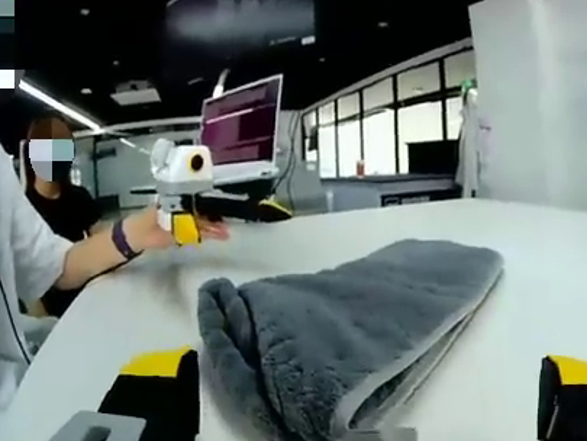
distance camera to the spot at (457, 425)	12 centimetres
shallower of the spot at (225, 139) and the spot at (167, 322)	the spot at (167, 322)
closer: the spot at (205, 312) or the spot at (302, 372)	the spot at (302, 372)
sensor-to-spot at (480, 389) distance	14 centimetres
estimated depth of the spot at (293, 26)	62 centimetres
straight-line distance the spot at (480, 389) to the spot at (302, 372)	11 centimetres
